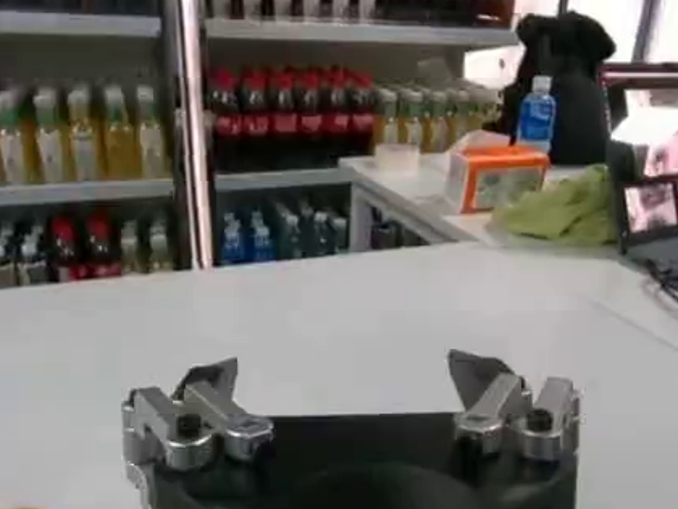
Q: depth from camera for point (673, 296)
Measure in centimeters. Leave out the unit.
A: 57.8
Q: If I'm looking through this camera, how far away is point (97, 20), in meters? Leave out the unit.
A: 1.134
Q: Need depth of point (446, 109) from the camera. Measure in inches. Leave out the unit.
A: 59.1
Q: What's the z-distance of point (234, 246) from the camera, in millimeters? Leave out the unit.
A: 1387
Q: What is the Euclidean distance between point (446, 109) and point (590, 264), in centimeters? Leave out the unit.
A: 92.9
